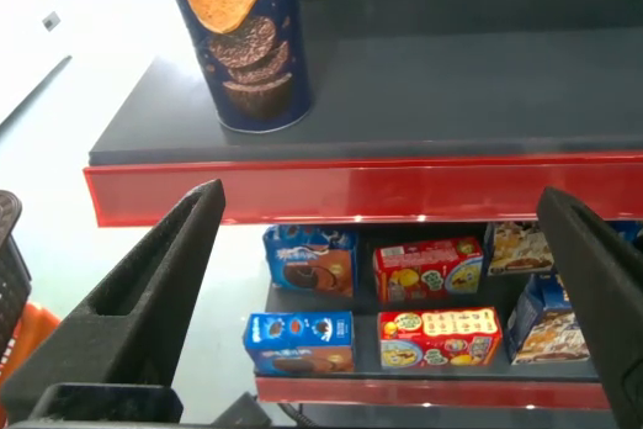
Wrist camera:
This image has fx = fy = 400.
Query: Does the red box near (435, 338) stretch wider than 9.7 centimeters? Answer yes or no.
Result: No
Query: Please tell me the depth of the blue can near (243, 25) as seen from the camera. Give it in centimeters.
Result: Estimated at 20 centimeters.
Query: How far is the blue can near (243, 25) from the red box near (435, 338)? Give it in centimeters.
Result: approx 39 centimeters
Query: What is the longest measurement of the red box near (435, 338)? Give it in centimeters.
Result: Around 14 centimeters long.
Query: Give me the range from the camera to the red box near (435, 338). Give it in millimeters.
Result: Looks like 468 millimeters.
